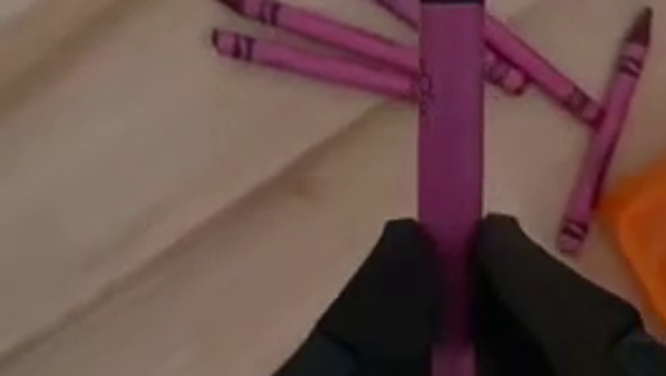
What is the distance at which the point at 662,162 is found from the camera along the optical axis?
29.1 cm

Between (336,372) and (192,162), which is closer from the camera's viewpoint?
(336,372)

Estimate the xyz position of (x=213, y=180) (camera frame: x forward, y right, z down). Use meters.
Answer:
(0.285, -0.041, -0.003)

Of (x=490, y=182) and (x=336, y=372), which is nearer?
(x=336, y=372)

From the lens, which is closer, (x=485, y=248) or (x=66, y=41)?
(x=485, y=248)

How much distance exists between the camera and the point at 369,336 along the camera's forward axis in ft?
0.23

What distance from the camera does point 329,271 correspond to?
293 millimetres

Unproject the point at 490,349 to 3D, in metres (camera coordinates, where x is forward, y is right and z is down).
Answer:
(0.086, 0.017, 0.017)

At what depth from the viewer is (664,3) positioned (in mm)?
284

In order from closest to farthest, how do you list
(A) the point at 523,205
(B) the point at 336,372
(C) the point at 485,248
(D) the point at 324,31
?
(B) the point at 336,372 → (C) the point at 485,248 → (D) the point at 324,31 → (A) the point at 523,205

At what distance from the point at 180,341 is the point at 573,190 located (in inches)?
5.85

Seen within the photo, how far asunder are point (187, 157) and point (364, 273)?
206 mm

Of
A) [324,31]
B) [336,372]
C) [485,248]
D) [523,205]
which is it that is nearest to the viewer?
[336,372]

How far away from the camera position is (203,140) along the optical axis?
28.2 cm

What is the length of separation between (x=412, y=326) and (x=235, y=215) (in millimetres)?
218

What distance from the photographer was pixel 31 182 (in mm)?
281

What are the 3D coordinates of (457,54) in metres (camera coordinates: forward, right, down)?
(0.099, 0.015, -0.017)

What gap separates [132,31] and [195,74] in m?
0.03

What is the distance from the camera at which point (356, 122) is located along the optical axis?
285mm

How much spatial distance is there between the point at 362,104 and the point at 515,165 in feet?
0.20

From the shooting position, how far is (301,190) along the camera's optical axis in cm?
28.7

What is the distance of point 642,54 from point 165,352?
0.20 meters

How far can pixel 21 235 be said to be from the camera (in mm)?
284
